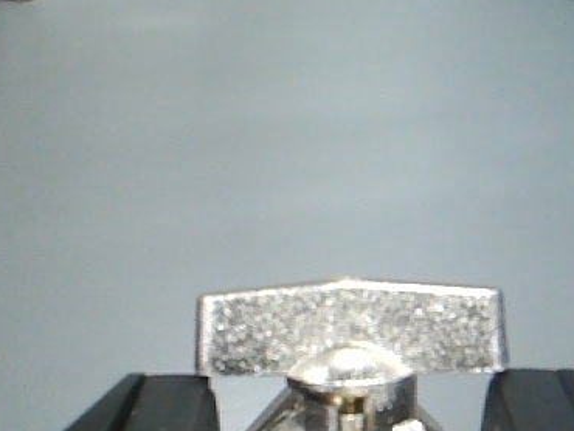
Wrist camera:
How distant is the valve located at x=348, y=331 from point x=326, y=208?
1.51m
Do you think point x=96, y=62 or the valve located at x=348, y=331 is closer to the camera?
the valve located at x=348, y=331
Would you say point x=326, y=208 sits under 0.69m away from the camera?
no
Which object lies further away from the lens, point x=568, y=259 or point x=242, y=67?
point x=242, y=67
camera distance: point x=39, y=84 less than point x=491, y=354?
no
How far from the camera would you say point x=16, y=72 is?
2.01m
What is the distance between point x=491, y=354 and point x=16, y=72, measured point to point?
2.05m
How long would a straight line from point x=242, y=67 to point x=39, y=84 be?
0.51m
